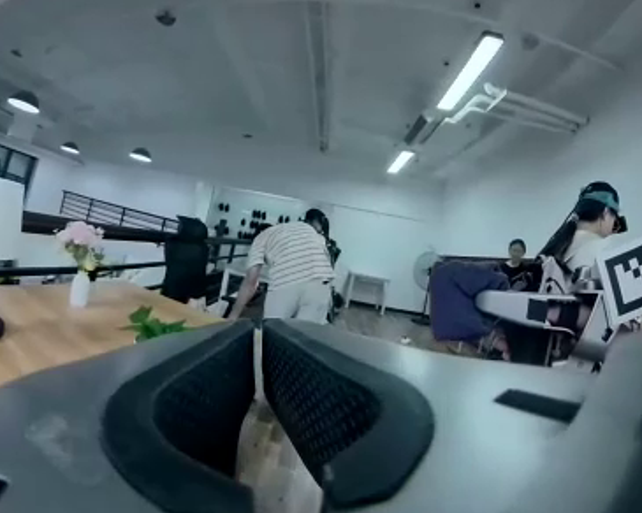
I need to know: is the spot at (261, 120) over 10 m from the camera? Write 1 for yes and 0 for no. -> 0
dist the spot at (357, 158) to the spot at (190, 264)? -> 4.80 m
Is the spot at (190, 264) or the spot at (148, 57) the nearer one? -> The spot at (190, 264)
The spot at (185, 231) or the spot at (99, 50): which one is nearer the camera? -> The spot at (185, 231)
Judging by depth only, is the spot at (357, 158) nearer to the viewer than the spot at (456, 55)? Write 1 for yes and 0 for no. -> 0
